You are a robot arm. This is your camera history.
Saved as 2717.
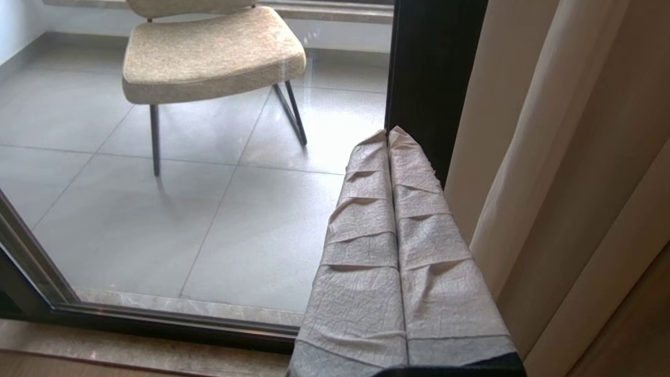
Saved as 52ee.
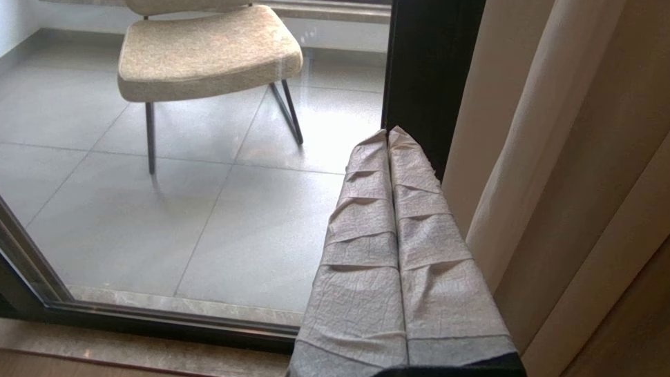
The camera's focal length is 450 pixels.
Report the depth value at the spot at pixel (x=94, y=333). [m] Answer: Around 1.27 m
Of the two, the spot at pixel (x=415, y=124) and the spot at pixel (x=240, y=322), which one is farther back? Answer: The spot at pixel (x=240, y=322)
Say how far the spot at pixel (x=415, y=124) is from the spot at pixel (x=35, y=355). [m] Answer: Around 1.20 m
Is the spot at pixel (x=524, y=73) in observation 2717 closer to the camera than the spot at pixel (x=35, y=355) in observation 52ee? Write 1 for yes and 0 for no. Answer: 1
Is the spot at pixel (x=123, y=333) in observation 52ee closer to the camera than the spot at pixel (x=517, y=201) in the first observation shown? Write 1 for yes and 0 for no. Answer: 0
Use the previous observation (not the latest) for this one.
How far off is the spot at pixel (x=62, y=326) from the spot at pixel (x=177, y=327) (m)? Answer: Around 0.34 m
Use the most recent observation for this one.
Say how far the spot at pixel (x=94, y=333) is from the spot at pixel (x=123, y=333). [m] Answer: Around 0.08 m
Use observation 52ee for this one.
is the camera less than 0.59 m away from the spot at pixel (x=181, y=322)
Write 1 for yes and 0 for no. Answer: 0
